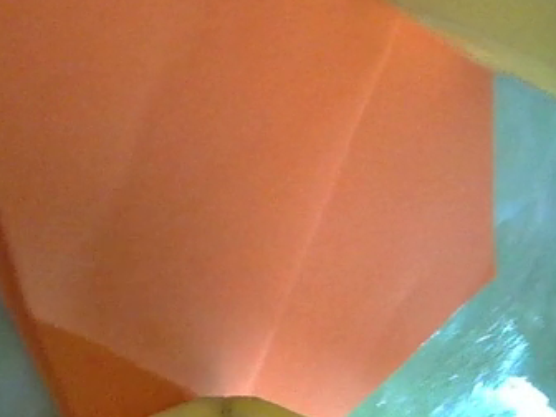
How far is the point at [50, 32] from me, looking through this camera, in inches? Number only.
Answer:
2.6
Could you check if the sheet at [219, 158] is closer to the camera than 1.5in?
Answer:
no
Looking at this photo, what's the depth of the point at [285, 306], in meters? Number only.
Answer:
0.106
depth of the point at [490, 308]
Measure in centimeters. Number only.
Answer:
16.3
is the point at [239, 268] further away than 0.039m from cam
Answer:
yes
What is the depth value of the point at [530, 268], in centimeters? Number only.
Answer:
17.3
